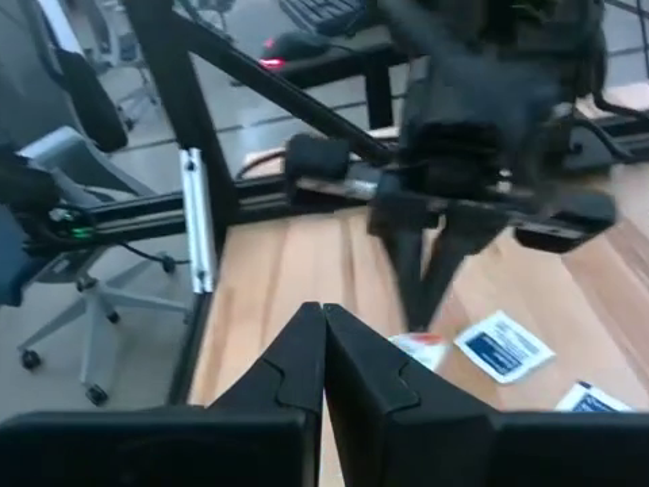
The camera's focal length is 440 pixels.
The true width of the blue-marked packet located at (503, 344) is 0.051m.
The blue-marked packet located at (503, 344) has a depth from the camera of 0.326m.
